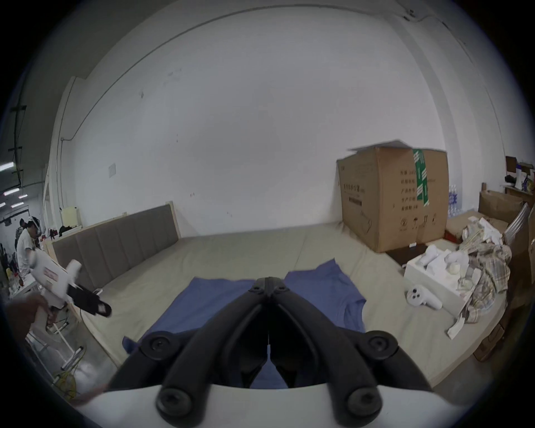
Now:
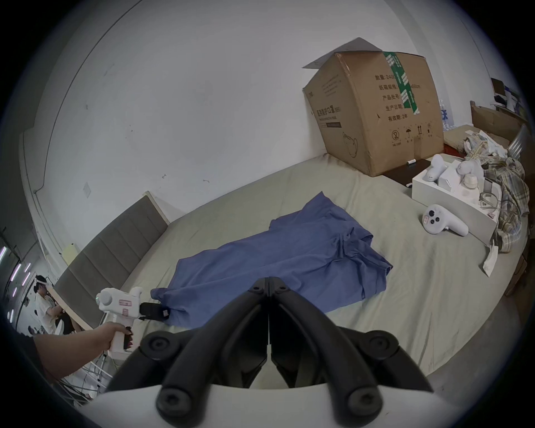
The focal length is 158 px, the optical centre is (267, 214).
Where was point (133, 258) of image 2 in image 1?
[138, 255]
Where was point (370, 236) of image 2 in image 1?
[364, 300]
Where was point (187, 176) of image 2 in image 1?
[214, 203]
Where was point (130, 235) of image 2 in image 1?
[143, 234]
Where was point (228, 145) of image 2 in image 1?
[260, 190]
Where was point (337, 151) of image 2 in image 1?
[352, 223]
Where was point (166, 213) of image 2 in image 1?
[181, 227]
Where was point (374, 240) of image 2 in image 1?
[366, 304]
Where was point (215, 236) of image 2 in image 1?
[232, 268]
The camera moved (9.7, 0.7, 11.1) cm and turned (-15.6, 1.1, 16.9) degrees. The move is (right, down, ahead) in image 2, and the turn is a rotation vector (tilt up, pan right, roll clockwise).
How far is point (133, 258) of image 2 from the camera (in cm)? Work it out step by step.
Match in image 1: (138, 255)
Lens distortion: too large to triangulate
Depth ~ 83.6 cm
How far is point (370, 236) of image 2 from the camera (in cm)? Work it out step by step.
Match in image 1: (364, 300)
Lens distortion: too large to triangulate
Depth ~ 30.7 cm
